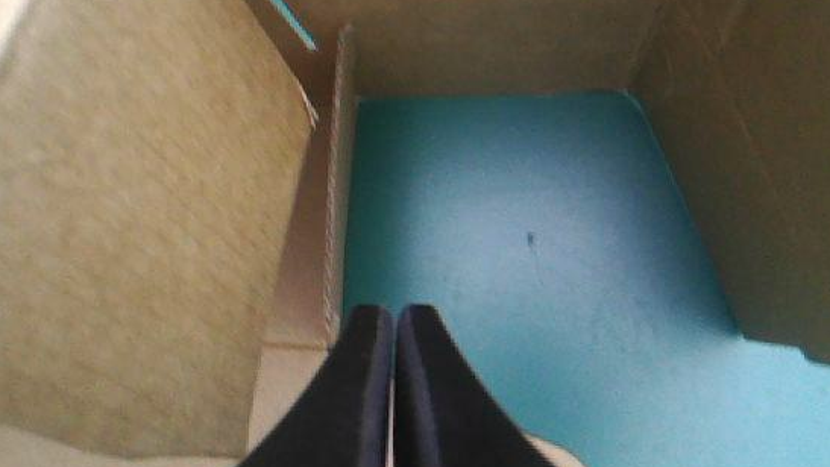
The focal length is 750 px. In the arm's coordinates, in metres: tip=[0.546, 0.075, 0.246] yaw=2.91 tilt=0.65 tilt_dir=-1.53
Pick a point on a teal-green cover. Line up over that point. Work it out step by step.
Teal-green cover: at (522, 228)
Spot straight below the gripper: (470, 363)
Offset right in the image ≈ 0.020 m
Offset up in the image ≈ 0.049 m
Image right, in the arm's axes = (cos(yaw), sin(yaw)) = (cos(2.91), sin(2.91)) = (-0.973, 0.230)
Image up, in the arm's axes = (-sin(yaw), cos(yaw)) = (-0.230, -0.973)
Move = offset right × image right + offset up × image up = 0.020 × (-0.973, 0.230) + 0.049 × (-0.230, -0.973) = (-0.031, -0.043) m
New position = tip + move = (0.546, 0.075) + (-0.031, -0.043) = (0.515, 0.032) m
Length of the move = √((-0.031)² + (-0.043)²) = 0.053 m
Lined up already (within 0.02 m)? 0.053 ≥ 0.02, so no
